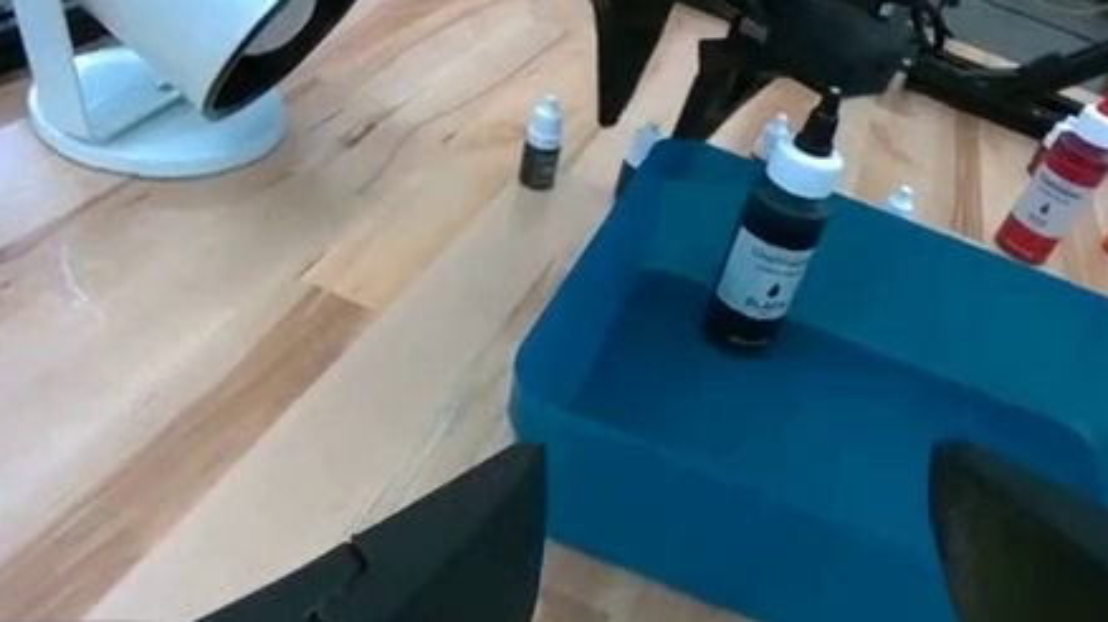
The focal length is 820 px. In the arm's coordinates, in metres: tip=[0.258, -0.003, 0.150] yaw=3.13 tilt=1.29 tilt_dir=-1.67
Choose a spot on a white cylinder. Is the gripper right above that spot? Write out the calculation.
White cylinder: pixel (185, 3)
Where the gripper would land: below the image
Error right in the image ≈ -0.184 m
Error up in the image ≈ 0.241 m
Image right, in the arm's axes = (cos(yaw), sin(yaw)) = (cos(3.13), sin(3.13)) = (-1.000, 0.012)
Image up, in the arm's axes = (-sin(yaw), cos(yaw)) = (-0.012, -1.000)
Move = error right × image right + error up × image up = -0.184 × (-1.000, 0.012) + 0.241 × (-0.012, -1.000) = (0.181, -0.243) m
Target = tip + move = (0.258, -0.003) + (0.181, -0.243) = (0.439, -0.246) m
Length of the move = √(0.181² + (-0.243)²) = 0.303 m
Lined up (within 0.02 m)? 0.303 ≥ 0.02, so no
